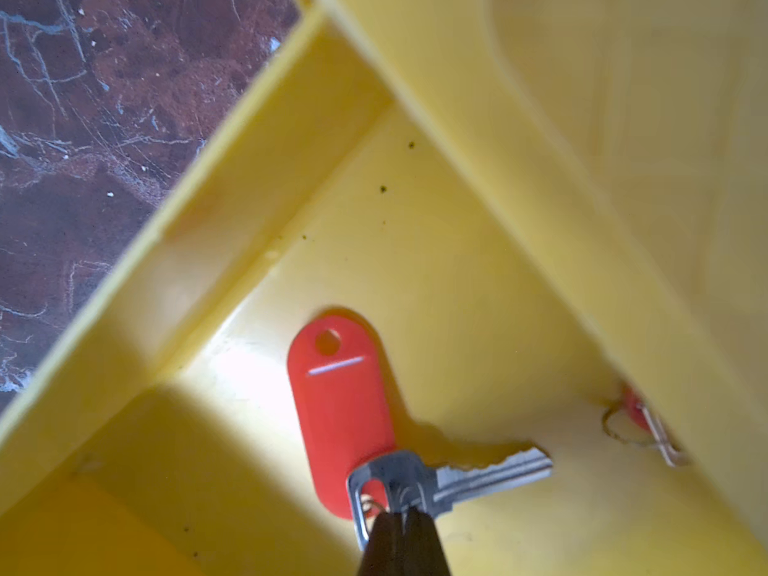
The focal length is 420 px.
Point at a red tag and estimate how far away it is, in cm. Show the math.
Position in the image: (333, 364)
Endpoints: (300, 425), (387, 406)
Size in the image = √((387 - 300)² + (425 - 406)²) = 89 px
True size ≈ 2.4 cm
Depth = focal length × true size / size in the image = 420 × 2.4 / 89 = 11.3 cm
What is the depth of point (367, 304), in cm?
10.5
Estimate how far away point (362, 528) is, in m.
0.110
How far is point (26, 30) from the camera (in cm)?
23.3
